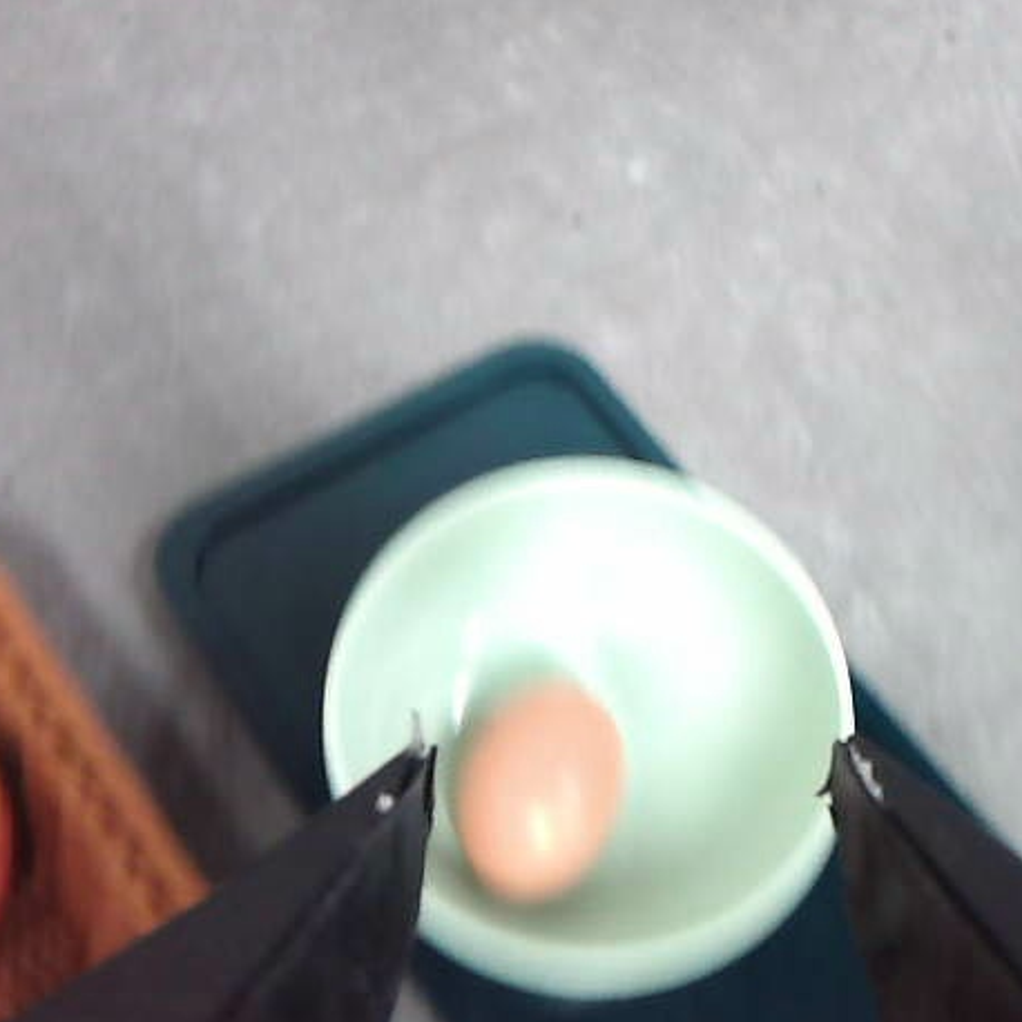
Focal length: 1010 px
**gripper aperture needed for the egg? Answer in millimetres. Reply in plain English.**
46mm wide.

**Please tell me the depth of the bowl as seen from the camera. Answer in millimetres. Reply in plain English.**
It's roughly 316mm from the lens.

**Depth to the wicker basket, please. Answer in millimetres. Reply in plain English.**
Maybe 226mm.

